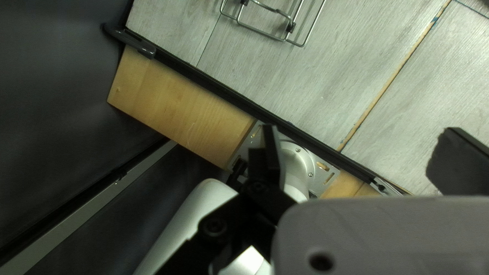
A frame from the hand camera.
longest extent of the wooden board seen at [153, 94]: 11.4 in
